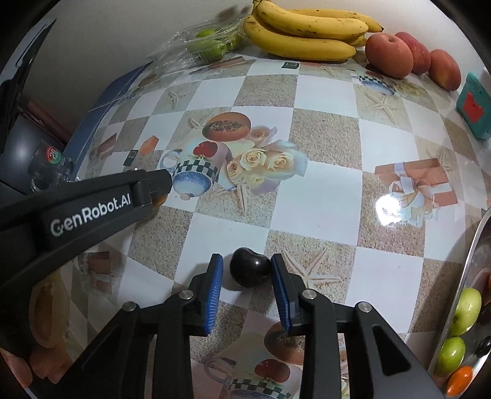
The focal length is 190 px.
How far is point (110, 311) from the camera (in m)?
0.15
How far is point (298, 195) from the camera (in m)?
0.14
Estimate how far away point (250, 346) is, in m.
0.11
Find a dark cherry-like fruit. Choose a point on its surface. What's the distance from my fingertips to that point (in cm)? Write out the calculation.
Where the fingertips would meet: pixel (246, 263), depth ≈ 12.9 cm
Dark cherry-like fruit: pixel (249, 268), depth ≈ 11.3 cm
Ahead = object depth − fingertip depth = 11.3 − 12.9 = -1.6 cm
Right of the fingertips ≈ 0.2 cm
Down from the fingertips ≈ -0.1 cm
Distance = √(ahead² + right² + down²) = √((-1.6)² + 0.2² + (-0.1)²) = 1.6 cm
